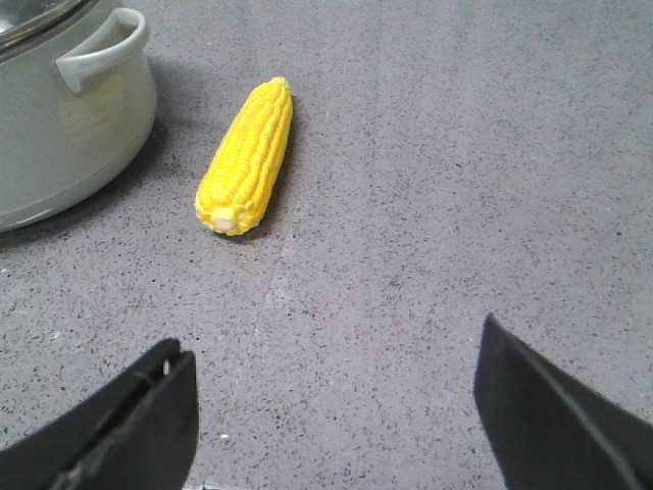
Query: Sideways distance, fingertips to the pot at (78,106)? A rough figure will do. Say it as you would aloud.
Result: left by seventeen centimetres
Query: If the jaws kept going straight ahead, would they pass within 3 centimetres of the corn? True or false?
Result: false
Query: How far is the corn in front of your fingers, counting only the direction they point? A rough figure will do. Say it as you would aloud.
Result: twenty-three centimetres
Query: How far must the jaws travel forward to reach the level of the pot? A rough figure will do. Say it as you would aloud.
Result: twenty-five centimetres
